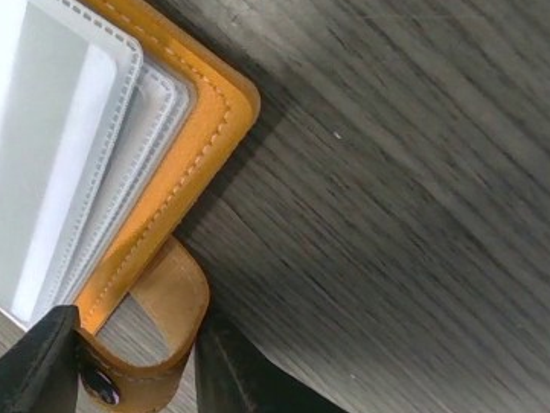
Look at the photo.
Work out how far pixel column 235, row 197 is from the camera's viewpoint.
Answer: Around 5.0 inches
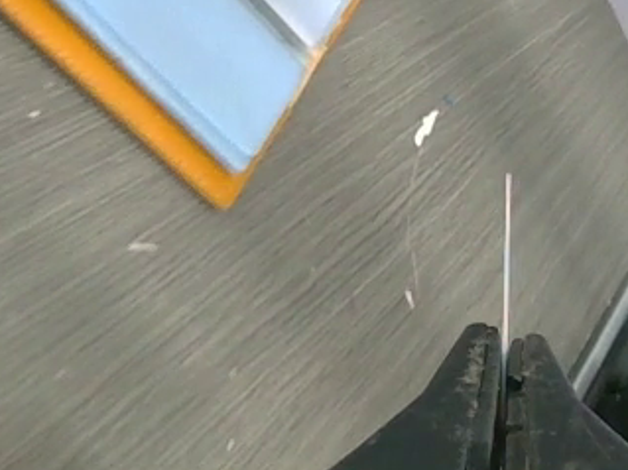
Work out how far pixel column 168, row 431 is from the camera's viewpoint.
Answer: Around 11.0 inches
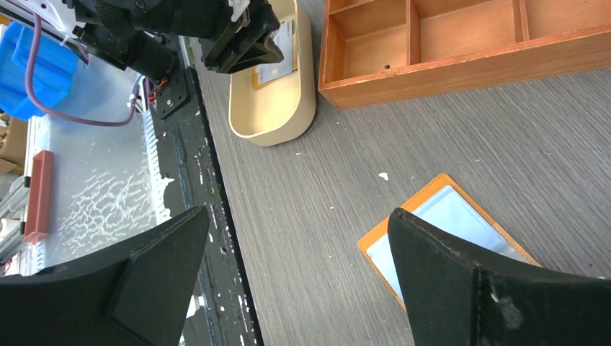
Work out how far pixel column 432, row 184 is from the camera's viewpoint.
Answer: Around 11.0 inches
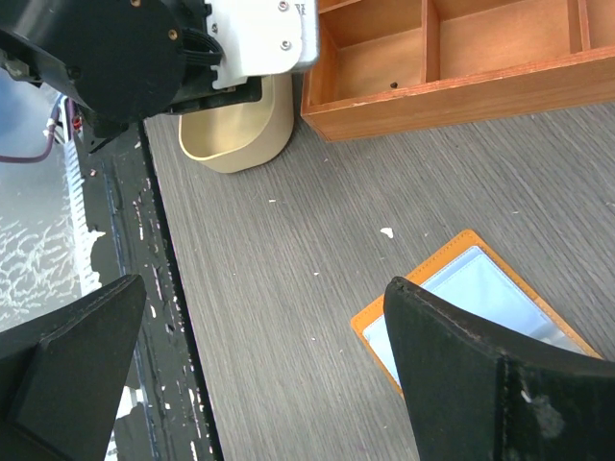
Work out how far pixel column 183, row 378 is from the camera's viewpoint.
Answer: Around 14.0 inches
